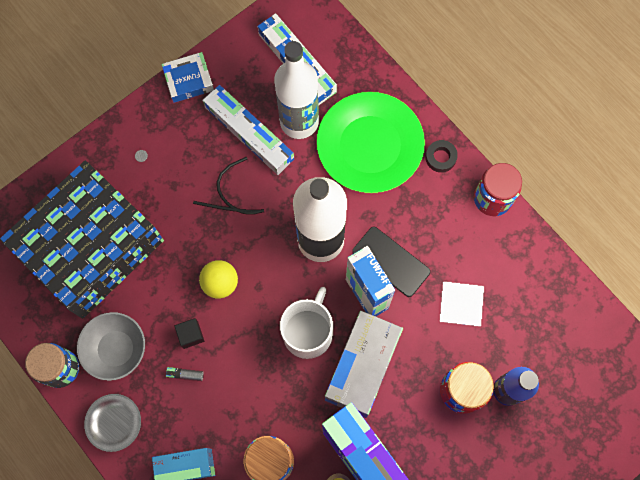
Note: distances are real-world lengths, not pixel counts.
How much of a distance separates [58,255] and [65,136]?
104.9cm

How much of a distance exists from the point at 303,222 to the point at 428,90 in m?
1.237

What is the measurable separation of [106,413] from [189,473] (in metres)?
0.205

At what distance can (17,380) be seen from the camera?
236.2 cm

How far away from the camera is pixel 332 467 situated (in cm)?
157.5

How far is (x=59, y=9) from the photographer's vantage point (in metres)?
2.644

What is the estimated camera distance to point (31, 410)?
234.2 centimetres

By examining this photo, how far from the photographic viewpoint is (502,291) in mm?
1653

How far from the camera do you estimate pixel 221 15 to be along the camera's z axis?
2.634 meters

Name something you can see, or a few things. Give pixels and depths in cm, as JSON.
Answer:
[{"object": "jar", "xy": [268, 459], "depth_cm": 145.2}, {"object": "ball", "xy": [218, 279], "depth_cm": 159.3}]

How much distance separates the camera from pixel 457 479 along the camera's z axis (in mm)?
1567

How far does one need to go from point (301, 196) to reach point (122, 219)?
363 mm

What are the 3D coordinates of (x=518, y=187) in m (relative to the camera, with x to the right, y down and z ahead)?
(0.355, -0.094, 1.592)

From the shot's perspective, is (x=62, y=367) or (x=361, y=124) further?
(x=361, y=124)

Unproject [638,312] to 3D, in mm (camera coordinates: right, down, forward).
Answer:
(856, 195, 2395)

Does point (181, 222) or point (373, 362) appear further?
point (181, 222)

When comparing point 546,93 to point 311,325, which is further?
point 546,93

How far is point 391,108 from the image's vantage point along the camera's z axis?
1.736 m
